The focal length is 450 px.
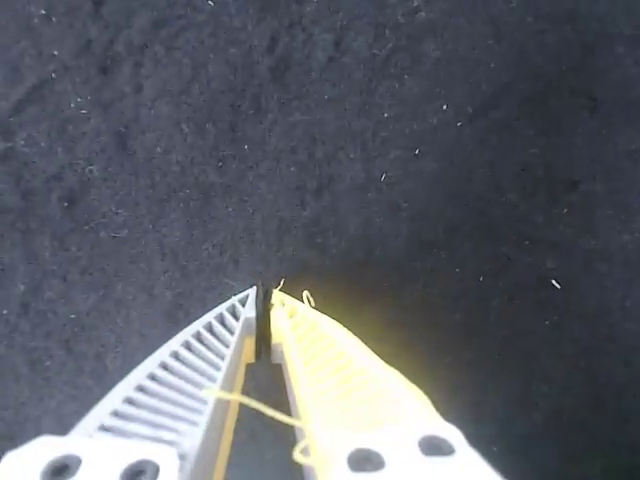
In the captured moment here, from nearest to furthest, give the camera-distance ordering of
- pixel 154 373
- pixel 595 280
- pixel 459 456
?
pixel 459 456 < pixel 154 373 < pixel 595 280

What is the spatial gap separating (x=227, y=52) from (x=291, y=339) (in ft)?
0.323

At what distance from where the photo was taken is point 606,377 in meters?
0.137

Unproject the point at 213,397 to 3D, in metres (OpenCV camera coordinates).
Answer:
(-0.018, 0.032, 0.090)

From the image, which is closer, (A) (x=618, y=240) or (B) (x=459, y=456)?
(B) (x=459, y=456)

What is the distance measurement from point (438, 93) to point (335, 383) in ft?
0.326

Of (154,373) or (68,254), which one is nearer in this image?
(154,373)

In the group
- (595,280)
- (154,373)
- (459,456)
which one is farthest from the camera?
(595,280)

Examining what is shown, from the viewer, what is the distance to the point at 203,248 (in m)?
0.148

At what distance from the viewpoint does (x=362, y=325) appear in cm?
14.3

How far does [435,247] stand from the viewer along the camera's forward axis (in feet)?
0.468

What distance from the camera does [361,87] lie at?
147 millimetres

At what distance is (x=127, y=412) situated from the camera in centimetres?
8.5

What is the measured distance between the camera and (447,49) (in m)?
0.146

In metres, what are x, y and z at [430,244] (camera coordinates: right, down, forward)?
(0.039, 0.003, 0.143)

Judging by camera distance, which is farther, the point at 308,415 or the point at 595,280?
the point at 595,280

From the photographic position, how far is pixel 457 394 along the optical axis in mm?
140

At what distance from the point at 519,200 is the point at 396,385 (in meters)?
0.082

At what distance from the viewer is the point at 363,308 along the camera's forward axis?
0.143 metres

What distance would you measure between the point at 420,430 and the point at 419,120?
0.326 ft

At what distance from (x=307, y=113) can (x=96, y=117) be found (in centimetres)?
7.2

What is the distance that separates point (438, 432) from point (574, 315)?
0.086 metres

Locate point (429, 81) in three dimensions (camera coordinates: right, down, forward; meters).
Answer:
(0.040, -0.049, 0.146)
